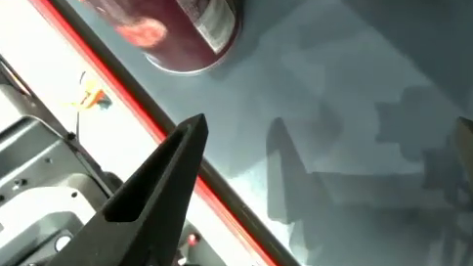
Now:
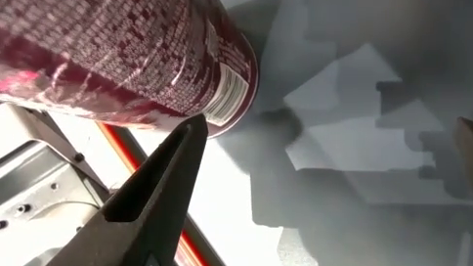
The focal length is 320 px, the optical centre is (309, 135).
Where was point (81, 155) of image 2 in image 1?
[72, 135]
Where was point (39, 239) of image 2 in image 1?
[37, 207]
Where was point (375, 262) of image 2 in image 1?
[334, 149]
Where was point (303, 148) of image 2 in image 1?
[267, 64]
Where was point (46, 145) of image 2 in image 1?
[39, 121]
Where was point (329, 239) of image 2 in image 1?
[294, 134]
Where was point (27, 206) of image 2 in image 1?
[24, 180]
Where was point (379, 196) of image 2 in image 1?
[333, 96]
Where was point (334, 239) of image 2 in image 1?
[298, 134]
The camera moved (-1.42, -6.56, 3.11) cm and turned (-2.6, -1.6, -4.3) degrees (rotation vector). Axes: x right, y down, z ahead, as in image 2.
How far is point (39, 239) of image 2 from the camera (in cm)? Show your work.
Match in image 1: (37, 207)
Lens distortion: small
Corrected for the turn = (37, 207) rotated by (2.6, 1.6, 4.3) degrees = (50, 171)
Shift in y = 171 − 239 = -68 px
Pixels from centre = 171 − 135 = 36 px
Depth = (focal length × move down − pixels from centre × move ahead) ÷ shift = (320 × (-6.56) − 36 × 3.11) ÷ (-68) = (-2099.2 − 111.96) ÷ (-68) = -2211.16 ÷ (-68) = 32.5 cm
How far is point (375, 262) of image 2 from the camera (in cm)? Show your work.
Match in image 1: (334, 149)
Lens distortion: small
Corrected for the turn = (334, 149) rotated by (2.6, 1.6, 4.3) degrees = (342, 137)
Shift in y = 137 − 262 = -125 px
Pixels from centre = 137 − 135 = 2 px
Depth = (focal length × move down − pixels from centre × move ahead) ÷ shift = (320 × (-6.56) − 2 × 3.11) ÷ (-125) = (-2099.2 − 6.22) ÷ (-125) = -2105.42 ÷ (-125) = 16.8 cm
